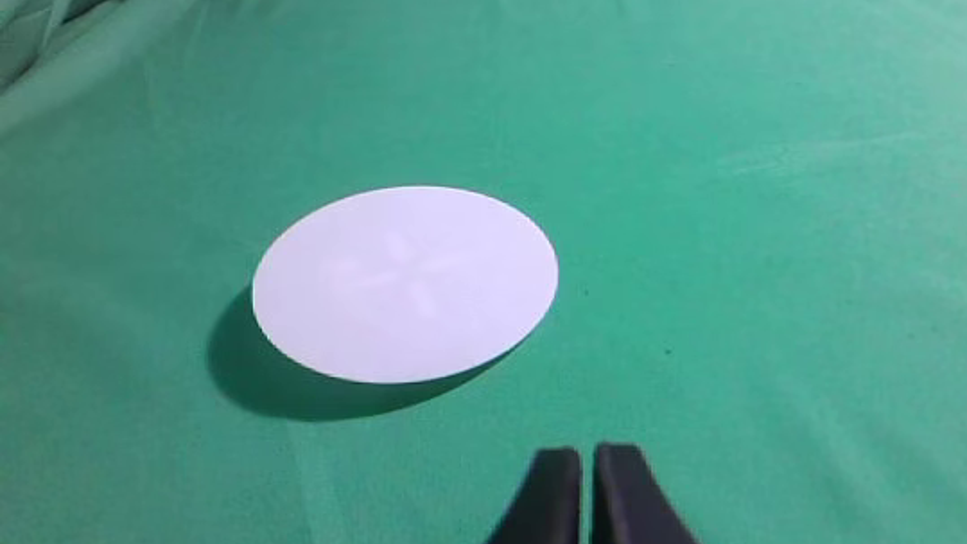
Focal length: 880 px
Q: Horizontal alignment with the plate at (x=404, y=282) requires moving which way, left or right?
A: Left
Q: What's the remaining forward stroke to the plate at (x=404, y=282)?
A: Roughly 22.0 centimetres
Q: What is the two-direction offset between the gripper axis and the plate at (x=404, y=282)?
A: 7.0 centimetres left; 5.1 centimetres down
